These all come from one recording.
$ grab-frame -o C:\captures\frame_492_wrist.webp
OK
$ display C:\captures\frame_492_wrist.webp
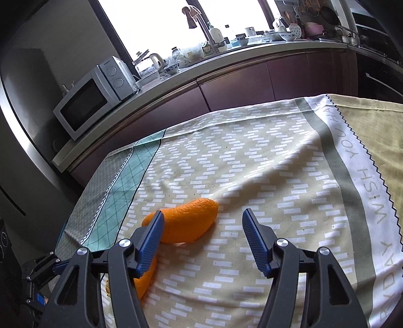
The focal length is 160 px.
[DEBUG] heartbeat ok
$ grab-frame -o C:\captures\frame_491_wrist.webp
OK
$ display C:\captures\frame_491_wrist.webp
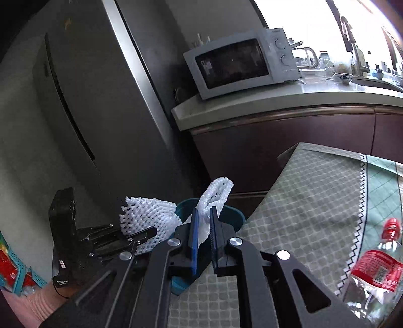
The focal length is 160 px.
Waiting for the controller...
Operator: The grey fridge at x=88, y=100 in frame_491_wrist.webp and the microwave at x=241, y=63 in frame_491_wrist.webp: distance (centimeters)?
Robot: 62.1 centimetres.
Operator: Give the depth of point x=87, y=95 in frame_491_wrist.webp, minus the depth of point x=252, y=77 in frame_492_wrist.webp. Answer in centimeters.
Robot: -13.1 centimetres.
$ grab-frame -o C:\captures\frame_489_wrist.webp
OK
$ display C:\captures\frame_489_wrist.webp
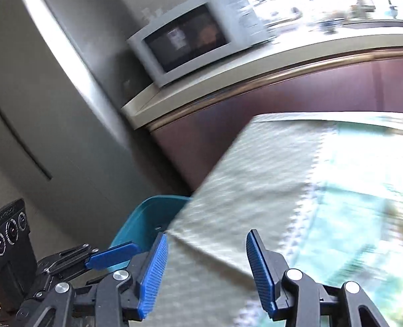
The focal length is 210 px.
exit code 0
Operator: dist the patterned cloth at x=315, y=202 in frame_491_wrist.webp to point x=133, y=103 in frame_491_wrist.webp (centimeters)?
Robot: 51.0 centimetres.
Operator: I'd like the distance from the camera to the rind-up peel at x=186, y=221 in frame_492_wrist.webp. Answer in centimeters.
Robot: 13.4 centimetres.
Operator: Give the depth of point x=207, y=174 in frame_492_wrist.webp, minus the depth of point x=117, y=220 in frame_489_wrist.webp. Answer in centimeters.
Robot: -62.9 centimetres.
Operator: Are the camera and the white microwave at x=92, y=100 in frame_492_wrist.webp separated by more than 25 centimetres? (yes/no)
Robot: Yes.
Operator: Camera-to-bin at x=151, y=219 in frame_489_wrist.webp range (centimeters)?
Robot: 46.2 centimetres.
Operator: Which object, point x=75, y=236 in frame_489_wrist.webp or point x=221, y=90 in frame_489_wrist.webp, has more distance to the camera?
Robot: Point x=75, y=236 in frame_489_wrist.webp.
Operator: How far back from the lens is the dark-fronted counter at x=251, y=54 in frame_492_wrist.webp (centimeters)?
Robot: 48.4 centimetres.
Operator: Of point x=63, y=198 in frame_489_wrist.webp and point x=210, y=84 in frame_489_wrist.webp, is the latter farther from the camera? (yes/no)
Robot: No.
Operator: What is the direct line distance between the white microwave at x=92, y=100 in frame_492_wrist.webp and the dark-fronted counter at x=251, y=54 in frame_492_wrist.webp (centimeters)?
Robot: 77.4 centimetres.
